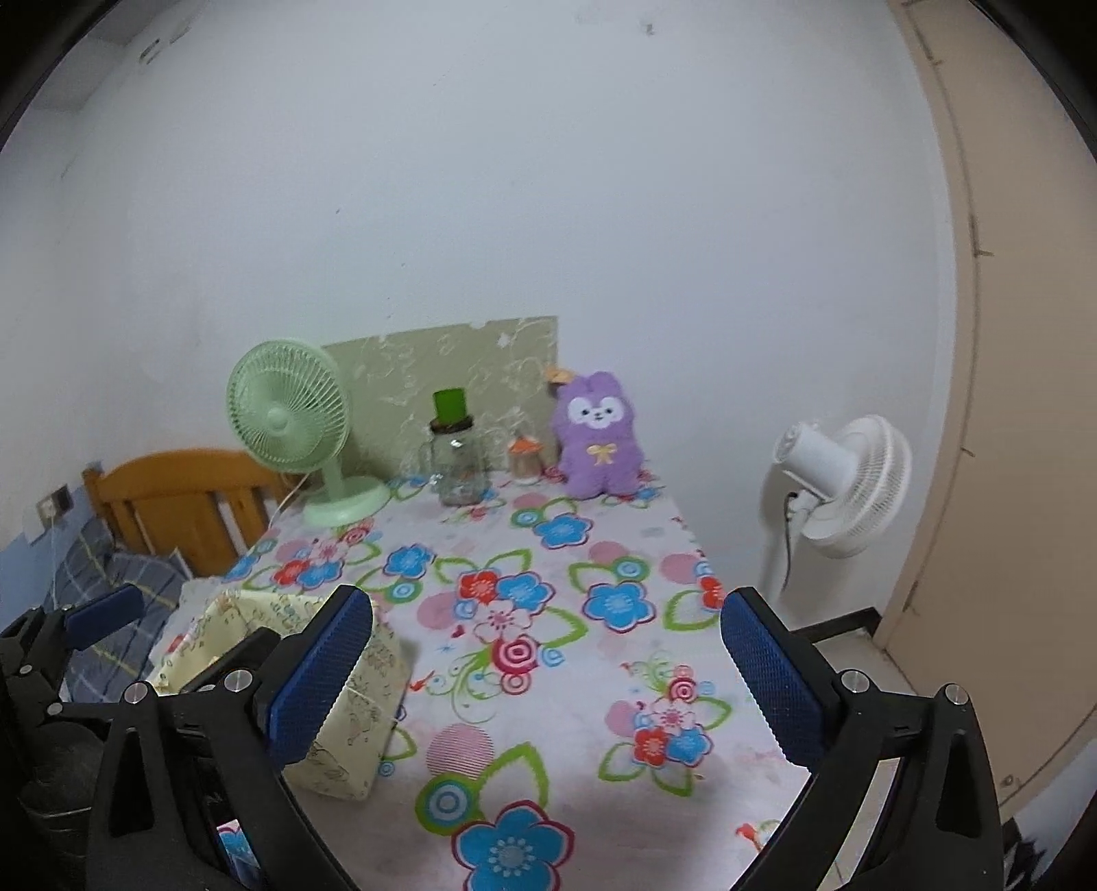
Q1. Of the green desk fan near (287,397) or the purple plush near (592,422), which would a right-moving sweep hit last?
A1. The purple plush

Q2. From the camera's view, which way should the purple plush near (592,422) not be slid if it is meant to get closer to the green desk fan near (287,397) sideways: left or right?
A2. Right

